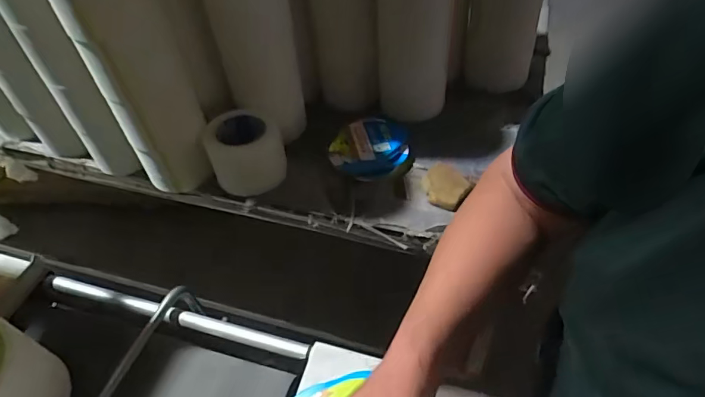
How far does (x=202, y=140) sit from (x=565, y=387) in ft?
2.08

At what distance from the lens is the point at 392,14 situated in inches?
35.01

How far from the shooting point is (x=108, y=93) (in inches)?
26.35

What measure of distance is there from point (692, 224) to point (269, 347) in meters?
0.42

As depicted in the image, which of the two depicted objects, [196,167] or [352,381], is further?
[196,167]

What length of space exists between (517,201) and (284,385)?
31.3cm

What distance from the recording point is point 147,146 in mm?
739

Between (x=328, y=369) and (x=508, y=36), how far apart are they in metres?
0.75

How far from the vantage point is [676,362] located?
0.22 m

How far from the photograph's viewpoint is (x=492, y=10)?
2.827 feet

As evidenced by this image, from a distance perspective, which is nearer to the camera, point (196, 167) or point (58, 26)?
point (58, 26)

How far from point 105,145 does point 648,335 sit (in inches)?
33.50

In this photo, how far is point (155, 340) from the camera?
0.49 metres

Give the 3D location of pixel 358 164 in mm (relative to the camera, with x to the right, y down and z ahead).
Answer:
(11, -61, 810)

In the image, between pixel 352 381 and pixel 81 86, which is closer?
pixel 352 381

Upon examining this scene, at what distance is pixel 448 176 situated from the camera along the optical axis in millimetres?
787

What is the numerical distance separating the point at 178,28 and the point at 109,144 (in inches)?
9.55

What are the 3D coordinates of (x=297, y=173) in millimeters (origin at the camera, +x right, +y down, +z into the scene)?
(-100, -46, 823)

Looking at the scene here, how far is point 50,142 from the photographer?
889mm

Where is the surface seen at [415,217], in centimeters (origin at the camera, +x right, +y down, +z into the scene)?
(10.5, 3.1, 74.9)

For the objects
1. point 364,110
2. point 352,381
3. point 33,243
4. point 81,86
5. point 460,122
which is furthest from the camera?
point 33,243

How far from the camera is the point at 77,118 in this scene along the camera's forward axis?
772 mm

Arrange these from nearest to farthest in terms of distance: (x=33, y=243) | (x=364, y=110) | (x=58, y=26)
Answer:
(x=58, y=26), (x=364, y=110), (x=33, y=243)
